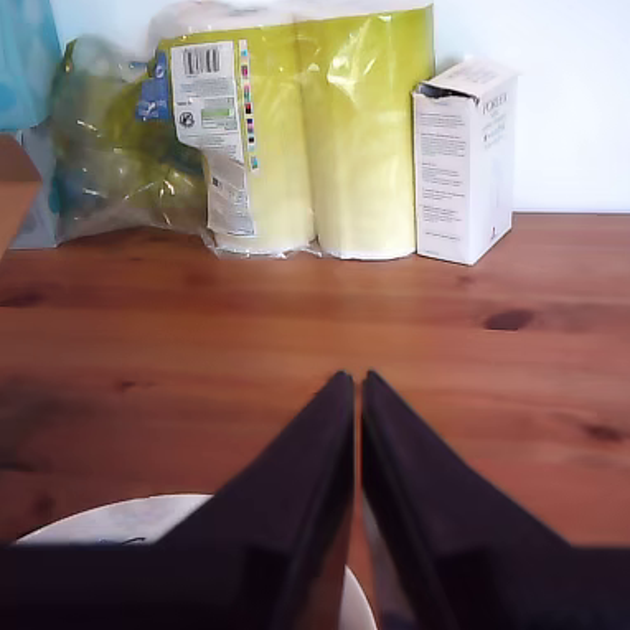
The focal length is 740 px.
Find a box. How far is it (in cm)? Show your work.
Pixel: (467, 106)
Opposite edges: (459, 262), (466, 61)
Size in the image = sqrt((466 - 459)^2 + (262 - 61)^2) = 201 px
Physical size: about 17.3 cm
Distance from the camera = focal length * physical size / size in the image = 740 * 17.3 / 201 = 63.7 cm
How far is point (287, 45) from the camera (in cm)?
60.0
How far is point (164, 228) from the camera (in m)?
0.74
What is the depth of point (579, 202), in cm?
72.3
